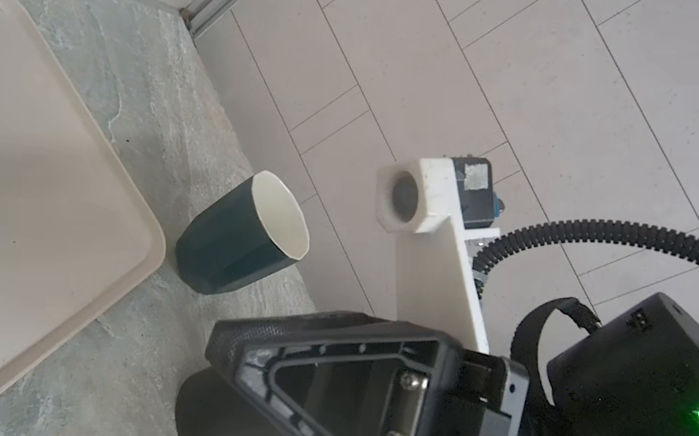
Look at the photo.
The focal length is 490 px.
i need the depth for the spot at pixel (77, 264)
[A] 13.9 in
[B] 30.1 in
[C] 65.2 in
[A]
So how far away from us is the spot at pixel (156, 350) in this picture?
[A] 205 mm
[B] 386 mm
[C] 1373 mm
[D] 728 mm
[B]
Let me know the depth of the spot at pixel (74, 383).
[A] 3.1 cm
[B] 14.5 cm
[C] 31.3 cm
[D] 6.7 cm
[C]
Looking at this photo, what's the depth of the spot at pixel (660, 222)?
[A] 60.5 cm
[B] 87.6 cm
[A]
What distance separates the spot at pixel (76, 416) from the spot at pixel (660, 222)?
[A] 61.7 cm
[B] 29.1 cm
[A]
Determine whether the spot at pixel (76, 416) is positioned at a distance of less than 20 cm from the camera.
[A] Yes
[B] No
[B]
